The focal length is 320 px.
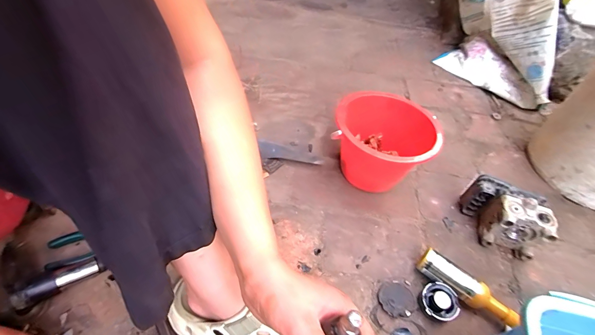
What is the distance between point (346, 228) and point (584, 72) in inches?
28.40

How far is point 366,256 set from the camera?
520 millimetres

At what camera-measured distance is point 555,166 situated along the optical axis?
63.4 centimetres

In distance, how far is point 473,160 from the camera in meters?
0.70

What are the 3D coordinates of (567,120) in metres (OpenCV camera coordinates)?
(0.556, -0.097, 0.650)

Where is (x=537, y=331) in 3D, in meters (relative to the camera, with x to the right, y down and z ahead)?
(0.244, 0.167, 0.321)

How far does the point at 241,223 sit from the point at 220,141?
0.252 feet

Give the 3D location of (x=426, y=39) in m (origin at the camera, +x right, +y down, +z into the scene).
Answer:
(0.428, -0.427, 1.050)

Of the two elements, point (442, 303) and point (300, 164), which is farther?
point (300, 164)

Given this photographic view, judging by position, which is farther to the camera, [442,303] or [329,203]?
[329,203]

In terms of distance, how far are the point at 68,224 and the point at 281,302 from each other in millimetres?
448

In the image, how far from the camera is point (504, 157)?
708mm

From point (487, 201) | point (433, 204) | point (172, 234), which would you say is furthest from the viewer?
point (433, 204)

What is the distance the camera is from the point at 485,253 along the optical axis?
1.766 feet

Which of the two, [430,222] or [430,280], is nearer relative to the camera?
[430,280]

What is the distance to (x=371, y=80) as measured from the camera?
86.8cm

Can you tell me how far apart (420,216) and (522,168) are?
29.5 centimetres

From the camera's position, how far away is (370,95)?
622 mm

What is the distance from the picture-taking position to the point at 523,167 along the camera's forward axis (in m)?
0.69

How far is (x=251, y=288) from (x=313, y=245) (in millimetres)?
267

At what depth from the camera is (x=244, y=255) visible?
0.28 metres

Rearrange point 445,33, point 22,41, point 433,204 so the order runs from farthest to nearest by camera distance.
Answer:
point 445,33 → point 433,204 → point 22,41
